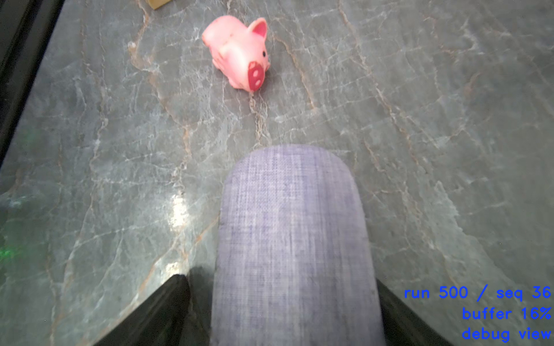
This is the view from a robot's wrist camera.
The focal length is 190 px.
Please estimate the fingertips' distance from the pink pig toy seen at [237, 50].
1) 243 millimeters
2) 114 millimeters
2

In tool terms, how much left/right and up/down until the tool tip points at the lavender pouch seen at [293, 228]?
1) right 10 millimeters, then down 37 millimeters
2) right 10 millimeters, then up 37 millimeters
2

